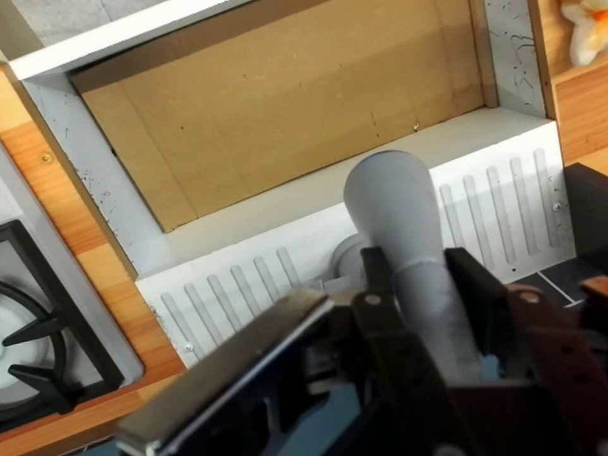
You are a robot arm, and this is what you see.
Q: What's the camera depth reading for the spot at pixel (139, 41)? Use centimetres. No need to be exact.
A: Approximately 33 centimetres
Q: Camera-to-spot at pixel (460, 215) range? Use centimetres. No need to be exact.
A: Approximately 35 centimetres
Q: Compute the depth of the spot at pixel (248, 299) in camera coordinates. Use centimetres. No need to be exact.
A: Approximately 36 centimetres
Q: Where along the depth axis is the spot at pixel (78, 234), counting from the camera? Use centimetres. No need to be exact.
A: Approximately 34 centimetres
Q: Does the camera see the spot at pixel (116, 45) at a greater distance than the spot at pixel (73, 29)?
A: No
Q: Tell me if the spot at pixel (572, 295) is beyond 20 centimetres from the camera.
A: Yes
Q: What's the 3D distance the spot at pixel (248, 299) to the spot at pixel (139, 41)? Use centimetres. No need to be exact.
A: Approximately 20 centimetres
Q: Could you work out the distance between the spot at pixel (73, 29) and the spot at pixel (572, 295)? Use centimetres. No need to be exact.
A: Approximately 84 centimetres
